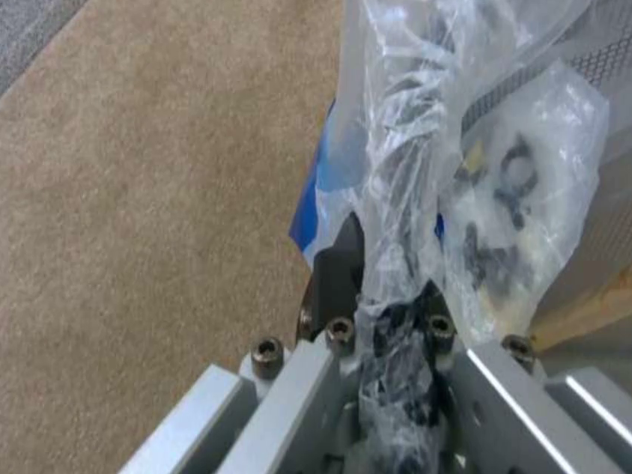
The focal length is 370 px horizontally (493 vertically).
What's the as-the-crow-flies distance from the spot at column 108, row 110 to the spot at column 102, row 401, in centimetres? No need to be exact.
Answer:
roughly 26 centimetres
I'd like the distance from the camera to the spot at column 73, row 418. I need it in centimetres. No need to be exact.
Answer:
Estimated at 32 centimetres.
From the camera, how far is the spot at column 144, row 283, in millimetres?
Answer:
That's 370 millimetres.
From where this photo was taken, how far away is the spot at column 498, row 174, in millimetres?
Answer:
Depth: 162 millimetres.
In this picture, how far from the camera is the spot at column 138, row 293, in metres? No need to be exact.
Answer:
The spot at column 138, row 293 sits about 0.37 metres away.
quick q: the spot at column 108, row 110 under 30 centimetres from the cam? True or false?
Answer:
False
